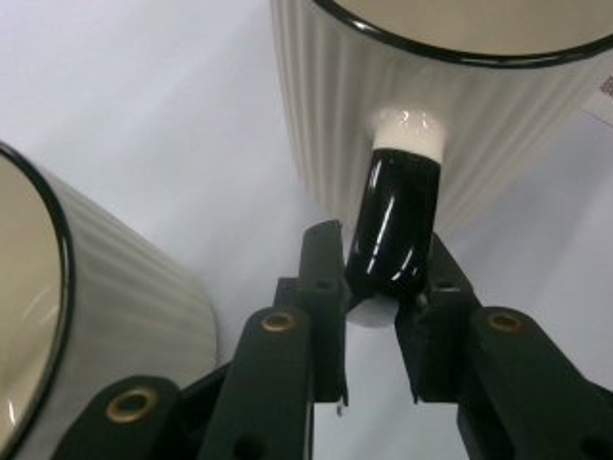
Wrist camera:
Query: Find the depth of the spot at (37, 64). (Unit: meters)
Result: The camera is 0.228 m from the spot at (37, 64).
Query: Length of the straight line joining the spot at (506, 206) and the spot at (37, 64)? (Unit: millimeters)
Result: I get 250 mm.
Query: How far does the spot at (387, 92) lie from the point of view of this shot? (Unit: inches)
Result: 2.7 in from the camera.
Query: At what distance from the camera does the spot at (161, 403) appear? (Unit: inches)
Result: Close to 2.2 in.
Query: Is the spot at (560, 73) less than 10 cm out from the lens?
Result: Yes
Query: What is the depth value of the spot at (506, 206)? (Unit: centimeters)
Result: Roughly 17.6 cm.
